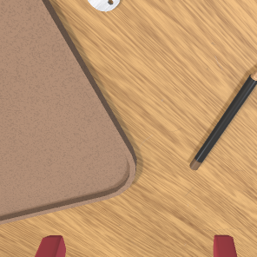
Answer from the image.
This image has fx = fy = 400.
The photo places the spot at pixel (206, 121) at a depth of 348 mm.
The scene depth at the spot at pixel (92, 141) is 376 mm.
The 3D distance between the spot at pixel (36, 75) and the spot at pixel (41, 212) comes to 164 mm.
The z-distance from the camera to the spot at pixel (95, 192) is 419 mm.
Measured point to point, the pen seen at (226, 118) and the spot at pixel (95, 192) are 161 mm apart.
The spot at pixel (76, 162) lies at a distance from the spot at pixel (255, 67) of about 191 mm.
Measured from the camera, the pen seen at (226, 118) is 333 mm away.
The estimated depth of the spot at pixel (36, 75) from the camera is 339 mm.
